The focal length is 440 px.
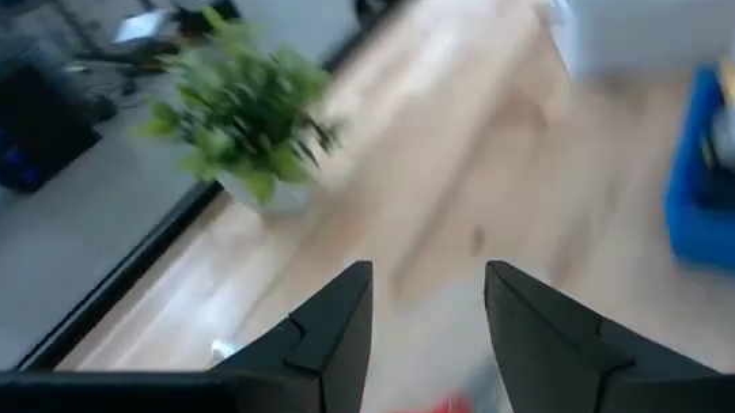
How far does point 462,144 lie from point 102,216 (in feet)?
6.922

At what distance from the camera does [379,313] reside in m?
0.330

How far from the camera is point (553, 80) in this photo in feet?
1.450

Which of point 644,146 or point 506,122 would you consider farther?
point 506,122

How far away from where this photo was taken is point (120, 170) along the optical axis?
7.515ft

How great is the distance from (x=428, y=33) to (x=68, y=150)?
2.537 m

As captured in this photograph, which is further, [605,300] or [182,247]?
[182,247]

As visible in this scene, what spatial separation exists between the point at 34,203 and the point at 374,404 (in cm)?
264.4

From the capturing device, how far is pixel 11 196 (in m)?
2.423

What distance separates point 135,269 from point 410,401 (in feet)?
0.966

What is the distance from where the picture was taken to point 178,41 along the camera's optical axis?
10.432ft

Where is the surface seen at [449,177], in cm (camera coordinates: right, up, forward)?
(7.5, 2.7, 39.8)

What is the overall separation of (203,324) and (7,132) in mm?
2509

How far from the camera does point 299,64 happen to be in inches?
14.21

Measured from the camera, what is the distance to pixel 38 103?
2.290 metres

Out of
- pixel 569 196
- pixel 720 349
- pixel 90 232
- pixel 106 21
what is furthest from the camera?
pixel 106 21

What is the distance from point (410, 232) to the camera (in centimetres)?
37.0

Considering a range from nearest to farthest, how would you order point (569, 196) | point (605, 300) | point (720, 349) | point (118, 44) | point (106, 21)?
point (720, 349), point (605, 300), point (569, 196), point (118, 44), point (106, 21)

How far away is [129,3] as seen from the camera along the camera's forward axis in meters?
3.568

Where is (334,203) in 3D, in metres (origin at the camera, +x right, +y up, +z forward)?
(-0.030, 0.003, 0.419)

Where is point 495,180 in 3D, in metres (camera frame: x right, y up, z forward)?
(0.112, 0.023, 0.380)

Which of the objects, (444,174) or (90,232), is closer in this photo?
(444,174)

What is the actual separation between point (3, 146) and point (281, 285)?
8.371ft
